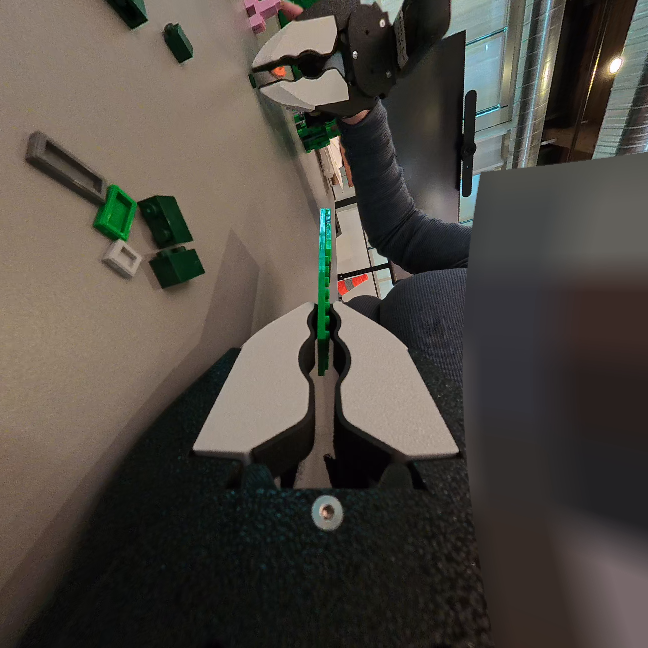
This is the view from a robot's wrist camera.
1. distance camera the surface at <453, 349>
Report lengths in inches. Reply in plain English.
That's 12 inches.
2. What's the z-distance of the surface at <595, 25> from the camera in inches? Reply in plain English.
That's 105 inches.
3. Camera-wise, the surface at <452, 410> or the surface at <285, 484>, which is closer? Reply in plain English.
The surface at <452, 410> is the nearer one.
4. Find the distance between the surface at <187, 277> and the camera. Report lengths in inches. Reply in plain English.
It's 4 inches away.
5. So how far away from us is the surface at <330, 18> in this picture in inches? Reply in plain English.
About 10 inches from the camera.
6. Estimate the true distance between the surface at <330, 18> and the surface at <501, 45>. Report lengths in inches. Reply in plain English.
Approximately 187 inches.
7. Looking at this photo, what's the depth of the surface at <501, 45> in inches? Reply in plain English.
128 inches.
